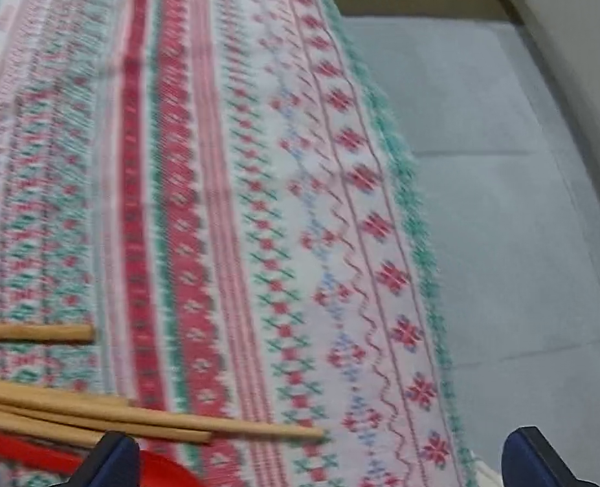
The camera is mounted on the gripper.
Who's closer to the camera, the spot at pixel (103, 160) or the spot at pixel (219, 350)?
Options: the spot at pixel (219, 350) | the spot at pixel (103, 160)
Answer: the spot at pixel (219, 350)
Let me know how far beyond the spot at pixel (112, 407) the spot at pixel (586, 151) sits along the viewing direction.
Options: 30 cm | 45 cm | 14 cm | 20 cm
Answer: 45 cm
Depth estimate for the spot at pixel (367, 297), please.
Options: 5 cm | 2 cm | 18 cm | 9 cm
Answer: 18 cm
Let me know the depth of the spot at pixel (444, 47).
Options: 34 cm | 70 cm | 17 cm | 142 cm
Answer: 70 cm
